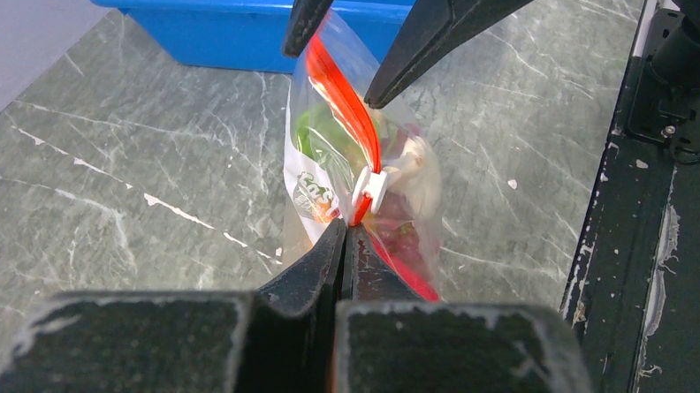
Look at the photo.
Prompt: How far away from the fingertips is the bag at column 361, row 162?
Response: 2.6 centimeters

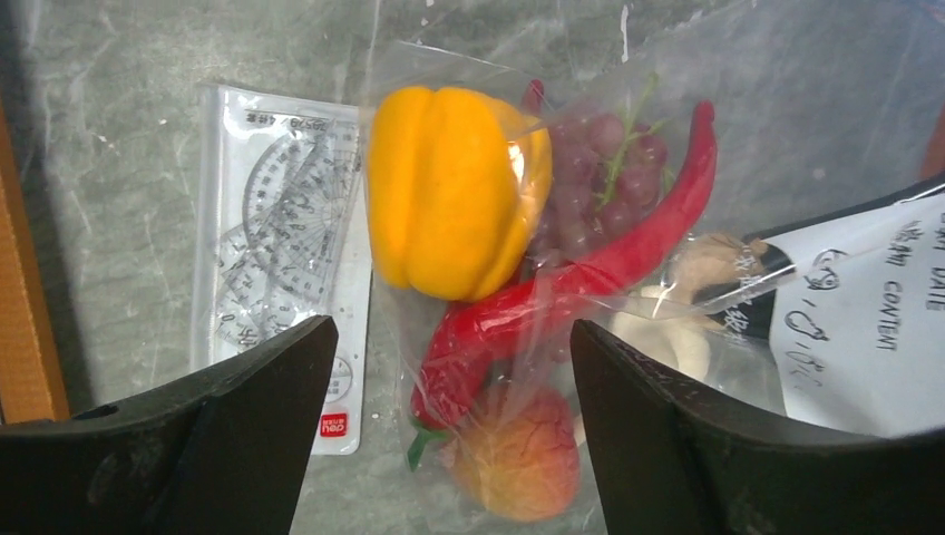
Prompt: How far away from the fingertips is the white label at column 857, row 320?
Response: 15.3 centimeters

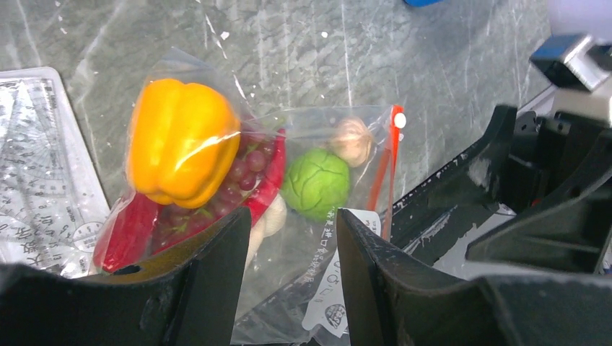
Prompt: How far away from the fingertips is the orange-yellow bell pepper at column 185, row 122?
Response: 9.8 centimeters

